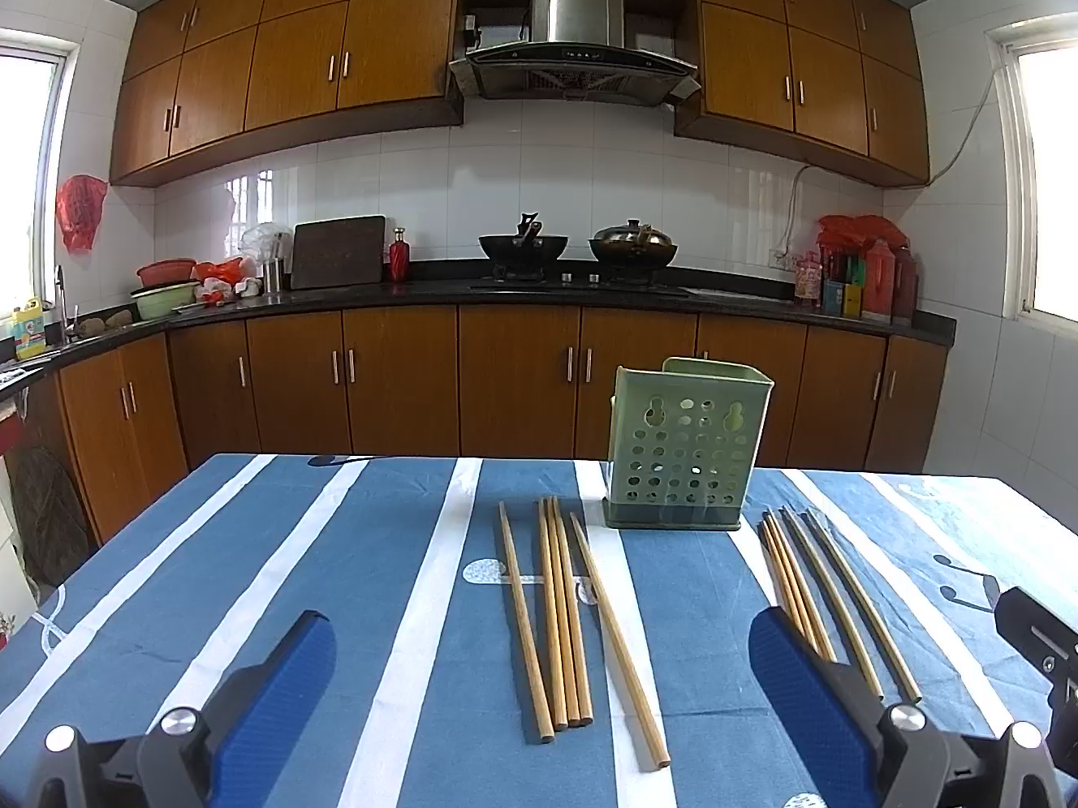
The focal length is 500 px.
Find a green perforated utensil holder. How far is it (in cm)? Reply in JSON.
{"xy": [689, 422], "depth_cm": 40.4}
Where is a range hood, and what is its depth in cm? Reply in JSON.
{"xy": [576, 56], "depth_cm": 123.4}
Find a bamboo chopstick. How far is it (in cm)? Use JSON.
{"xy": [508, 543], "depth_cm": 41.2}
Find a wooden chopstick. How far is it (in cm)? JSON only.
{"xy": [653, 737], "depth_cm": 23.4}
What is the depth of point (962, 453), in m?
1.492
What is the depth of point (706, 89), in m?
1.338
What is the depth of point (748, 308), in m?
1.491
